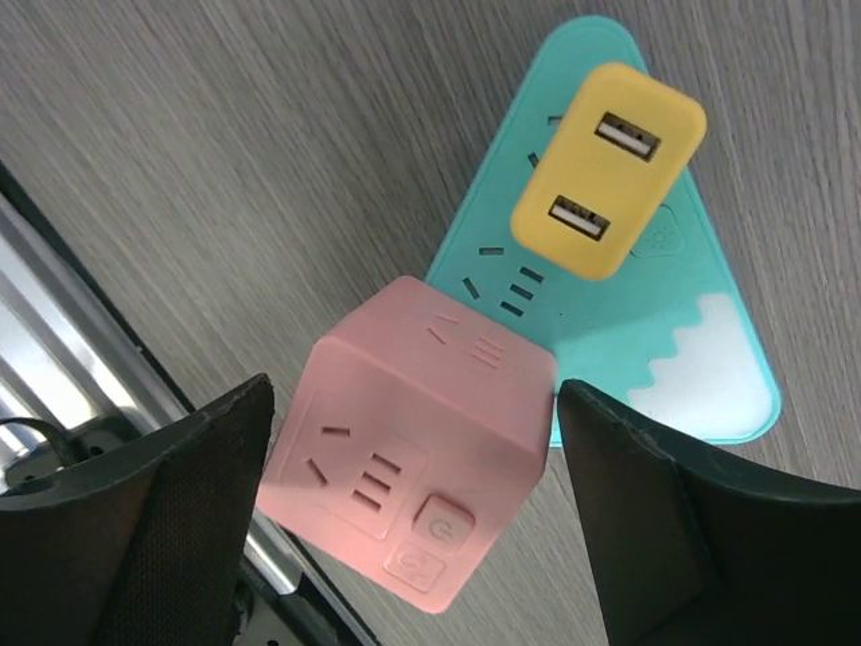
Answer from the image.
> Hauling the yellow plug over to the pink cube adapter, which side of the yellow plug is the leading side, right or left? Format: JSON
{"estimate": "left"}
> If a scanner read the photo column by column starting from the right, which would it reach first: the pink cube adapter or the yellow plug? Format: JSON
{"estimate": "the yellow plug"}
